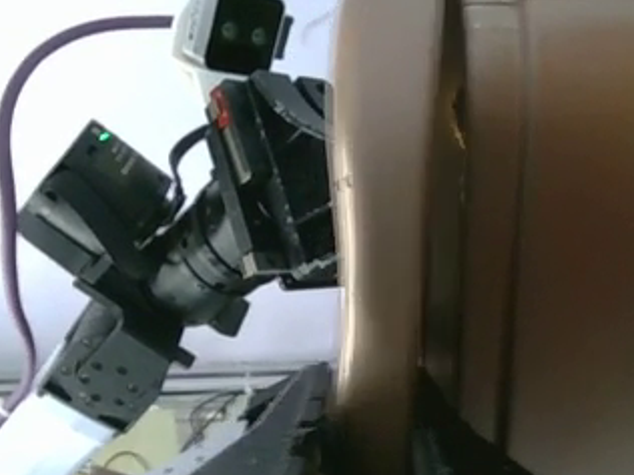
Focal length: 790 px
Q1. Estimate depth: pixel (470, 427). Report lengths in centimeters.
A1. 10.7 cm.

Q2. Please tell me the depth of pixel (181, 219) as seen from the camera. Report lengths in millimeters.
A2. 415 mm.

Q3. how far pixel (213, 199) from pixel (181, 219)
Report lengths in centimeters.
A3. 3.2 cm.

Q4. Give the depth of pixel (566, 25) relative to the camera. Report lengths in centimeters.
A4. 10.0 cm.

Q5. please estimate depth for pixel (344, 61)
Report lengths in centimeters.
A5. 9.7 cm.

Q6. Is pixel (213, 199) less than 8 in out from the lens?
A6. No.

